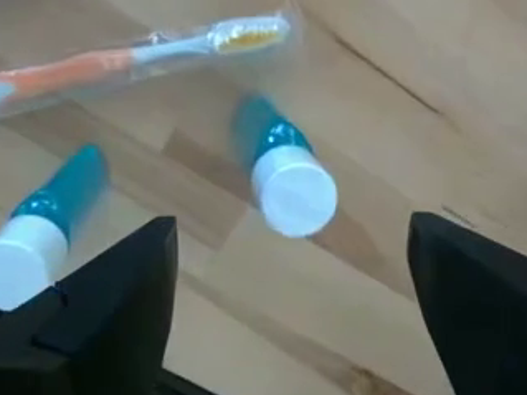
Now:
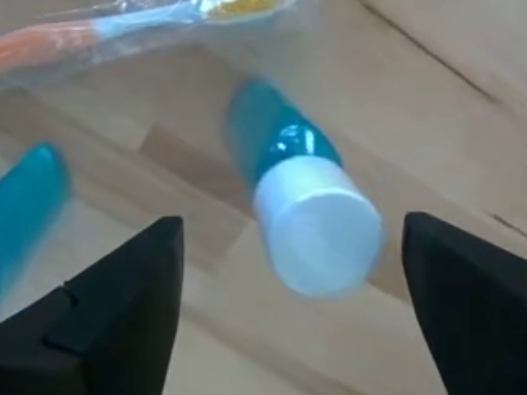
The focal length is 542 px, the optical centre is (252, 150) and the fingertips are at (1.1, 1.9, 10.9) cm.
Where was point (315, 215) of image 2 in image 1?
[290, 183]
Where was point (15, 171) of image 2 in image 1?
[69, 164]
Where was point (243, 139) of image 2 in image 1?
[243, 141]
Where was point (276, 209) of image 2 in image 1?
[268, 180]
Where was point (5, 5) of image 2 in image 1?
[66, 38]
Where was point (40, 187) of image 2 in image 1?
[87, 177]
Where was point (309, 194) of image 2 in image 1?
[286, 167]
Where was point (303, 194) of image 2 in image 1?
[282, 168]
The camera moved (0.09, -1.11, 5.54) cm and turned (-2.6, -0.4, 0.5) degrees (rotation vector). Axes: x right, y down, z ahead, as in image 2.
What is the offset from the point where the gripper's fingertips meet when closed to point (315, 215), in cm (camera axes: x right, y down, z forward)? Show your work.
Same point in image 1: (290, 183)
Lens distortion: small
Corrected for the turn = (290, 183) rotated by (2.6, 0.4, -0.5) degrees = (294, 158)
Shift in y = 158 − 215 = -57 px
Pixels from centre = 158 − 150 = 8 px
Depth = (focal length × move down − pixels from centre × move ahead) / shift = (542 × (-1.11) − 8 × 5.54) / (-57) = (-601.62 − 44.32) / (-57) = -645.94 / (-57) = 11.3 cm
Right of the camera = (x − centre x) × depth / focal length = (315 − 252) × 11.3 / 542 = 1.3 cm
Down from the camera = (y − centre y) × depth / focal length = (215 − 150) × 11.3 / 542 = 1.4 cm
From the fingertips = (right, down, depth) − fingertips = (1.3, 1.4, 11.3) − (1.1, 1.9, 10.9) = (0.2, -0.5, 0.4) cm
Between the fingers? maybe
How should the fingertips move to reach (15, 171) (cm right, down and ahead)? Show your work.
Same point in image 1: (69, 164)
Lens distortion: small
Corrected for the turn = (69, 164) rotated by (2.6, 0.4, -0.5) degrees = (73, 141)
Shift in x = 73 − 15 = 58 px
Pixels from centre = 73 − 252 = -179 px
Depth = (focal length × move right − pixels from centre × move ahead) / shift = (542 × 0.09 − (-179) × 5.54) / 58 = (48.78 − (-991.66)) / 58 = 1040.44 / 58 = 17.9 cm
Right of the camera = (x − centre x) × depth / focal length = (15 − 252) × 17.9 / 542 = -7.8 cm
Down from the camera = (y − centre y) × depth / focal length = (171 − 150) × 17.9 / 542 = 0.7 cm
From the fingertips = (right, down, depth) − fingertips = (-7.8, 0.7, 17.9) − (1.1, 1.9, 10.9) = (-8.9, -1.2, 7.0) cm
Between the fingers? no
